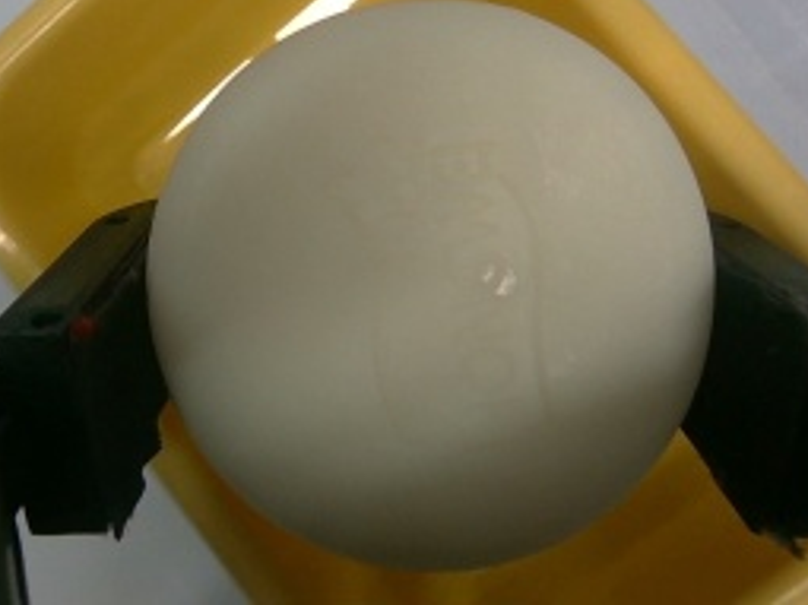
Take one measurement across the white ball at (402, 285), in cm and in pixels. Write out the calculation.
True span ≈ 6.1 cm
Edge pixels: (150, 285), (711, 285)
Span in the image = 711 − 150 = 561 px
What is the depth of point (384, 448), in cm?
6.6
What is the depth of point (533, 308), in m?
0.066
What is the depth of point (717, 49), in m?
0.121
